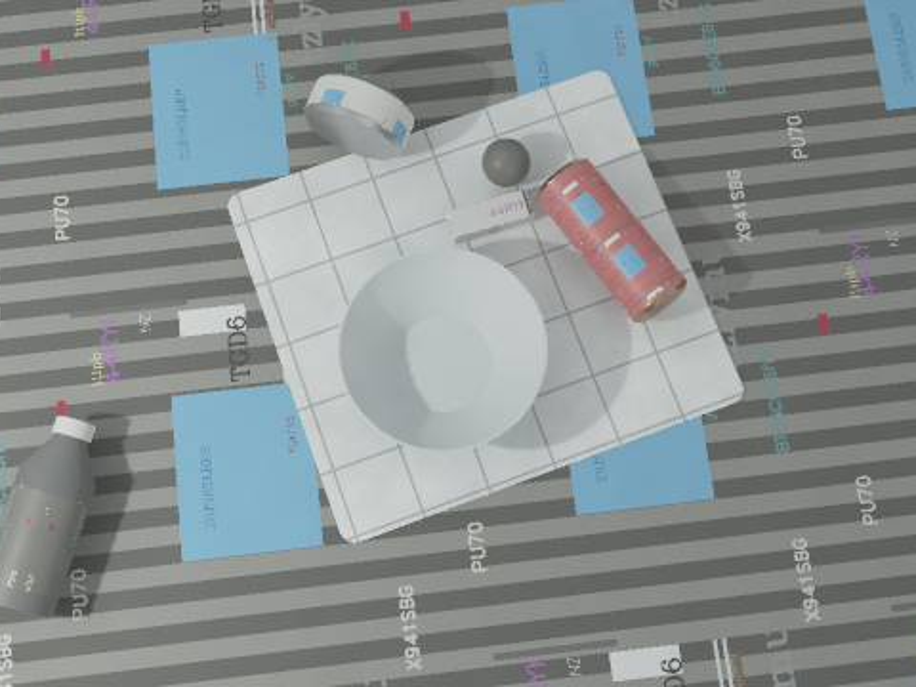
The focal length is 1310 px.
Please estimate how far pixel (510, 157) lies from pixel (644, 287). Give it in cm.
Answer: 15.2 cm
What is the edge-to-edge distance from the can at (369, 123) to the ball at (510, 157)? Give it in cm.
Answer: 6.1 cm
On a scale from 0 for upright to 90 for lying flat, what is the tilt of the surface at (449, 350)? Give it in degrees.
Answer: 90°
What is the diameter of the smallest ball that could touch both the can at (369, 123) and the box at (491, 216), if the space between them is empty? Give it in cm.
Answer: 5.9 cm
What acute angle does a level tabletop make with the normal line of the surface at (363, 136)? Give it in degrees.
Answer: 0°
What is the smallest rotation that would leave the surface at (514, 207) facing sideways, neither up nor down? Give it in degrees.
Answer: 89°
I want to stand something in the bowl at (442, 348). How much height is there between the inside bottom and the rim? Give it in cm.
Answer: 5.2 cm
